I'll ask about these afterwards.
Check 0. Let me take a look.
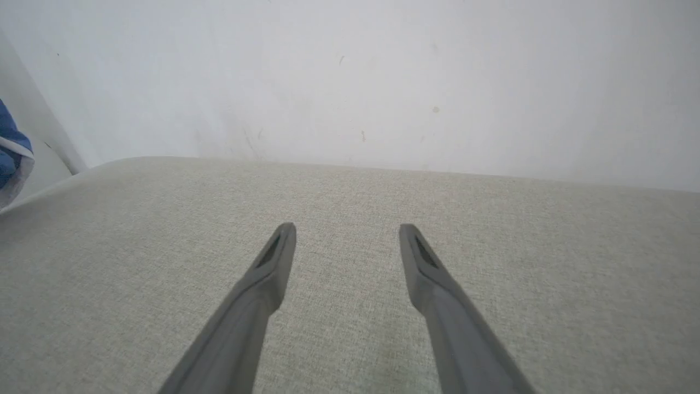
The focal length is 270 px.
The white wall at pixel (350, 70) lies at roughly 0.44 m from the camera.
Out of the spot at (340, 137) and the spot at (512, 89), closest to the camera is the spot at (512, 89).
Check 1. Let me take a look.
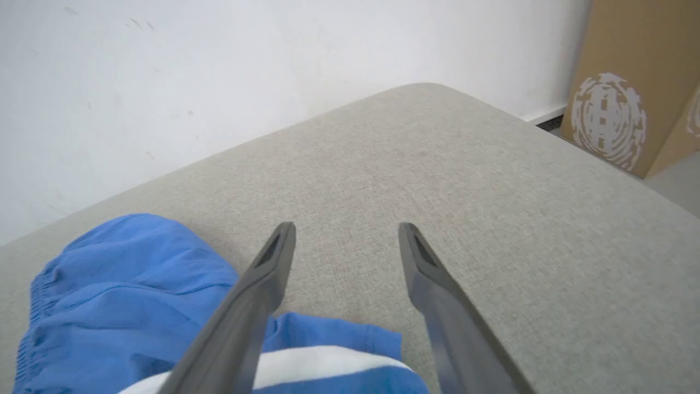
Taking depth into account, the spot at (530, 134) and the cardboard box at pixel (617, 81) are 0.52 m apart.
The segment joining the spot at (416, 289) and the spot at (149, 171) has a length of 0.68 m.
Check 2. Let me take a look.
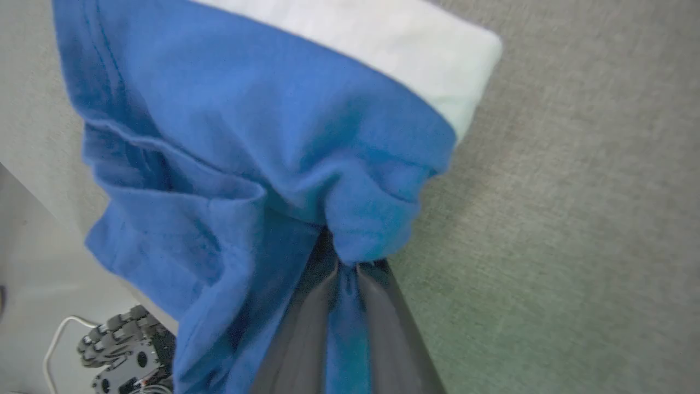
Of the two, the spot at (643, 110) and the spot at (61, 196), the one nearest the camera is the spot at (643, 110).
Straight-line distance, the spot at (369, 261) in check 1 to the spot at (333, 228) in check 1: 0.05 m.
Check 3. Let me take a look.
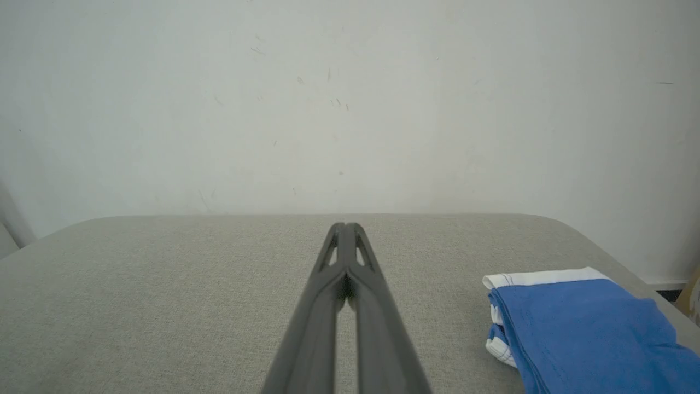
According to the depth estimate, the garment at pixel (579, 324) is 0.21 m from the camera.
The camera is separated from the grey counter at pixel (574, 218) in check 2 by 0.09 m.
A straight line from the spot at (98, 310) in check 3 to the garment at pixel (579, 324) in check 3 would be 0.50 m long.
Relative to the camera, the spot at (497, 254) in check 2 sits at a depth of 0.10 m.
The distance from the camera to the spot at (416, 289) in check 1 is 0.09 m.
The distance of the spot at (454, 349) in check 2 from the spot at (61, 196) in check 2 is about 0.27 m.
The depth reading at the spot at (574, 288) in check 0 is 0.16 m.
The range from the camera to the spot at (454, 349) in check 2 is 0.10 m.
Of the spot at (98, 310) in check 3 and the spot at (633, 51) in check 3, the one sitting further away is the spot at (633, 51) in check 3.
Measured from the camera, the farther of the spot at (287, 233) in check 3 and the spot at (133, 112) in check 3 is the spot at (133, 112) in check 3.
